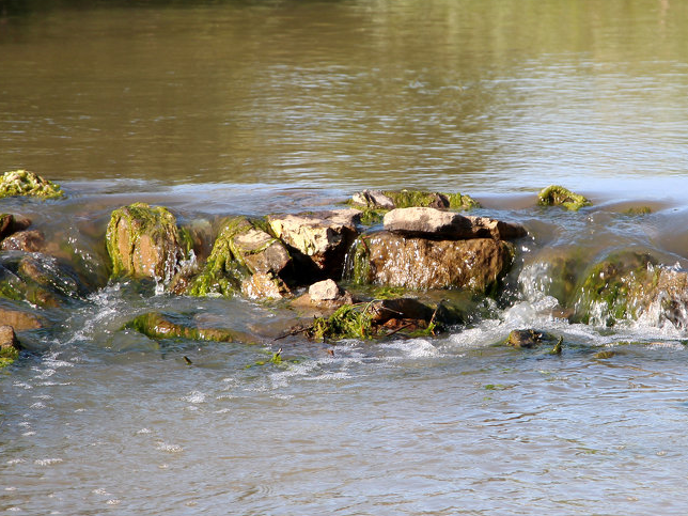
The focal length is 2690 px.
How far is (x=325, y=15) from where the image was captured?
114ft

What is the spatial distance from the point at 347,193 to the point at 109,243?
7.51 ft

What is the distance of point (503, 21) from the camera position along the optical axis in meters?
33.6

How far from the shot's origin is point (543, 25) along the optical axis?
33.0 meters

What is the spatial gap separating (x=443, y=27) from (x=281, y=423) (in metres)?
20.2

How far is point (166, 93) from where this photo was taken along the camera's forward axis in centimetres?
2686

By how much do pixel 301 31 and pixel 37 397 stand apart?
62.4 feet

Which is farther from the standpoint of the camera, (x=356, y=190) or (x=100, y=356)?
(x=356, y=190)

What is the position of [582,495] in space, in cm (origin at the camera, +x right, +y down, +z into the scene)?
(100, 100, 1128)

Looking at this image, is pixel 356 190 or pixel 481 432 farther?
pixel 356 190

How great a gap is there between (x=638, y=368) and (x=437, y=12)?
20318 mm

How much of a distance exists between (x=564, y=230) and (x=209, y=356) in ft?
12.1

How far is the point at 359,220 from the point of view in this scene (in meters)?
18.2

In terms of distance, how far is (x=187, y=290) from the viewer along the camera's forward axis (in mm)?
17724

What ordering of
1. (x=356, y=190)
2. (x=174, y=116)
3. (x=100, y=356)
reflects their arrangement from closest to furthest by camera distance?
(x=100, y=356) < (x=356, y=190) < (x=174, y=116)

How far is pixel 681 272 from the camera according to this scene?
54.8ft

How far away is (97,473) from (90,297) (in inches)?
226

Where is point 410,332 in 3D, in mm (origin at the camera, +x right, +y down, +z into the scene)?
(396, 444, 15950)

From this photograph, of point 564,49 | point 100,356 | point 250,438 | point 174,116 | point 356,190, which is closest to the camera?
point 250,438

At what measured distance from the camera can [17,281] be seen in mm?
17198

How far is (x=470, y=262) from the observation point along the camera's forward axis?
17515 millimetres

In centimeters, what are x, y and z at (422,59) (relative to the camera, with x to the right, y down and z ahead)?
(86, -219, 2951)

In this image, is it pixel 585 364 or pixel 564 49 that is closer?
pixel 585 364
